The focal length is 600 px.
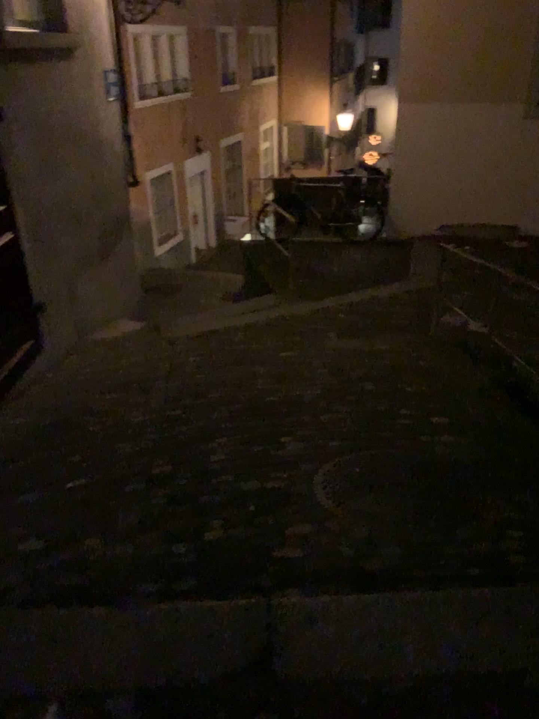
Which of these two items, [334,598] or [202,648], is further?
[334,598]

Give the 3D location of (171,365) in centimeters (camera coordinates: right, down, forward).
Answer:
(-74, 10, 456)

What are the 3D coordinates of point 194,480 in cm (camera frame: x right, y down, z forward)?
(-34, 59, 277)

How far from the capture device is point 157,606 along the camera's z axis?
184cm

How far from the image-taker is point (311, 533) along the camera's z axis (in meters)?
2.29

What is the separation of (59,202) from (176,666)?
159 inches

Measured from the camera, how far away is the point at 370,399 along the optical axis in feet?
12.0

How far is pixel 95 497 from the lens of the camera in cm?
264

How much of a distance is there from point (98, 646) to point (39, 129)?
3.90m

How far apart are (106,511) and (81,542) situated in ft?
0.79

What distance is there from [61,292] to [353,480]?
310 centimetres

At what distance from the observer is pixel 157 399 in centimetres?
386

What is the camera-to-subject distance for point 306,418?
343 cm

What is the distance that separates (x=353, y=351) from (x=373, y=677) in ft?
10.6

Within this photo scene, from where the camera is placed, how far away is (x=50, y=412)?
362cm

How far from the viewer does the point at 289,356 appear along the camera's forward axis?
183 inches

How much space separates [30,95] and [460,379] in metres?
3.58

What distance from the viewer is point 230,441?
3.19 metres

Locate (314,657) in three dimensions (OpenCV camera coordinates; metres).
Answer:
(0.13, 0.83, 1.64)
